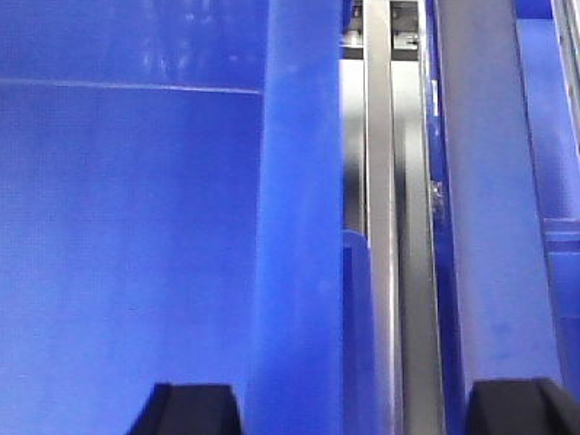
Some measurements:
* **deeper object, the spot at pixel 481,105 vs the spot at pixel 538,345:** spot at pixel 481,105
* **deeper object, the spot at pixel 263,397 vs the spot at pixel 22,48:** spot at pixel 22,48
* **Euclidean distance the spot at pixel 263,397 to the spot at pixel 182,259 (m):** 0.171
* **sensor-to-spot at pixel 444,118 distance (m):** 0.303
